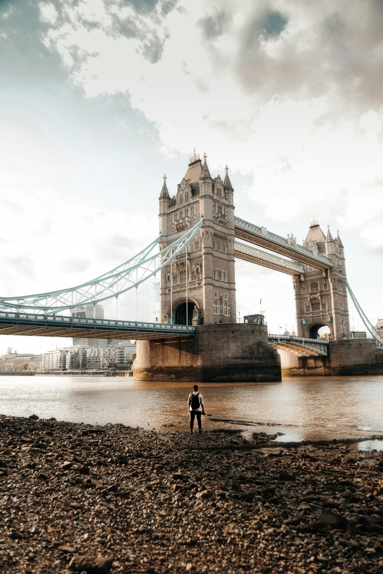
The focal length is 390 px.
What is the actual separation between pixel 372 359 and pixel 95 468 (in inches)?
2414

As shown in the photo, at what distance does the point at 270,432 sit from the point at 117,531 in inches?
286

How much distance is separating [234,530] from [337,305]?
71031 millimetres

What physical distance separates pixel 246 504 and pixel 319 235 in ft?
254

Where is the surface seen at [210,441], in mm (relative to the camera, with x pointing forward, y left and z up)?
(9352, -449, -3741)

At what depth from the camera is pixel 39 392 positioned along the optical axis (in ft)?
117

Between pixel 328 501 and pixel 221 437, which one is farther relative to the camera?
pixel 221 437

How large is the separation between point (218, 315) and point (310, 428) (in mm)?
36225

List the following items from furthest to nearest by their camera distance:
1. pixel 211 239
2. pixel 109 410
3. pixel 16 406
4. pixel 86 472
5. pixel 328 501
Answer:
pixel 211 239
pixel 16 406
pixel 109 410
pixel 86 472
pixel 328 501

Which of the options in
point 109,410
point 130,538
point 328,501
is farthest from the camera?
point 109,410

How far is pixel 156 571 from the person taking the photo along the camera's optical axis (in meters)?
3.55

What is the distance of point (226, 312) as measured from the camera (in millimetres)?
48938

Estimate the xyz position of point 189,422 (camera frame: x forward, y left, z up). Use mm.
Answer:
(12852, 70, -4505)

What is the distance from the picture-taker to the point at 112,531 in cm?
430

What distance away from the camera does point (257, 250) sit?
199 ft

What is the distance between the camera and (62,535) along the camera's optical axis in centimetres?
420

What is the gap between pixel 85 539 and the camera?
162 inches

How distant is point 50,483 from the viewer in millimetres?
5906

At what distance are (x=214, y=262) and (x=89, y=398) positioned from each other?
90.4 ft

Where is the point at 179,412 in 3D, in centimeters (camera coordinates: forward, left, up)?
(1570, 47, -509)

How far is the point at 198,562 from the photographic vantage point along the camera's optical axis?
12.1ft

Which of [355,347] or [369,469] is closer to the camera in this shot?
[369,469]

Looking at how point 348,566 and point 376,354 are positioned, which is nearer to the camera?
point 348,566
